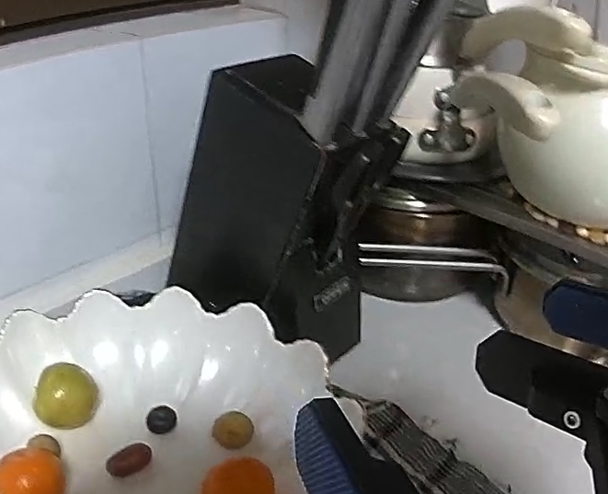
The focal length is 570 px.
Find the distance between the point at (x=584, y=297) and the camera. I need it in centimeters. approx. 17.3 cm
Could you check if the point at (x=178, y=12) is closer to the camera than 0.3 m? no
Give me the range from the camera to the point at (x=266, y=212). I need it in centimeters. approx. 38.4 cm
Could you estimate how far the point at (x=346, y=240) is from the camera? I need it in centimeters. approx. 43.7 cm
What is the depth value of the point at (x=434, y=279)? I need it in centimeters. approx. 54.1 cm
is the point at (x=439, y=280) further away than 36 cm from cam yes
